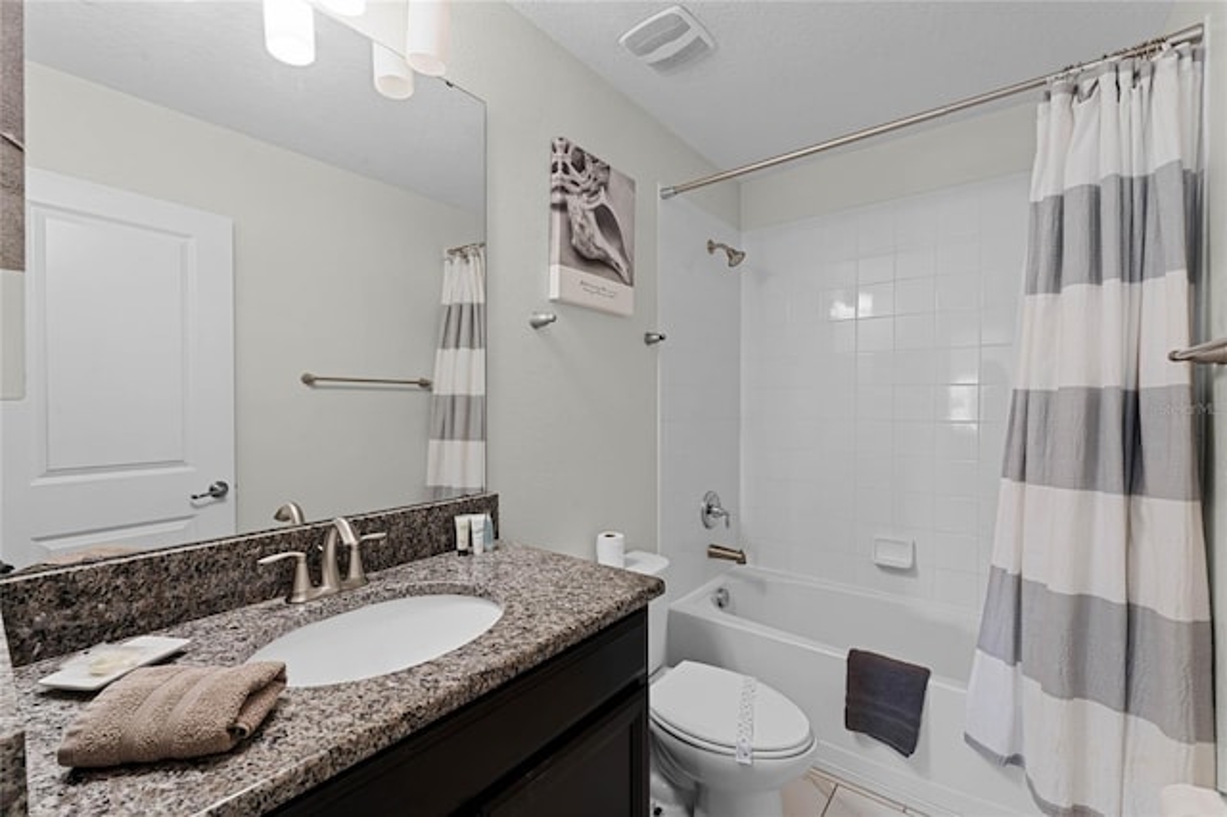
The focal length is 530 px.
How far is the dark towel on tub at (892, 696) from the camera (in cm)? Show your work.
Endpoints: (890, 657), (874, 740)
Actual size ≈ 27.9 cm
Apparent size = √((890 − 874)² + (740 − 657)²) = 85 px
Distance from the camera = focal length × actual size / apparent size = 530 × 27.9 / 85 = 174.0 cm
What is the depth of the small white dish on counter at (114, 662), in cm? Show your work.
Endpoints: (39, 685), (189, 639)
Actual size ≈ 20.7 cm
Apparent size = √((189 − 39)² + (685 − 639)²) = 157 px
Distance from the camera = focal length × actual size / apparent size = 530 × 20.7 / 157 = 69.9 cm
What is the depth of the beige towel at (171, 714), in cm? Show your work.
Endpoints: (74, 720), (279, 700)
Actual size ≈ 20.9 cm
Apparent size = √((279 − 74)² + (720 − 700)²) = 206 px
Distance from the camera = focal length × actual size / apparent size = 530 × 20.9 / 206 = 53.8 cm
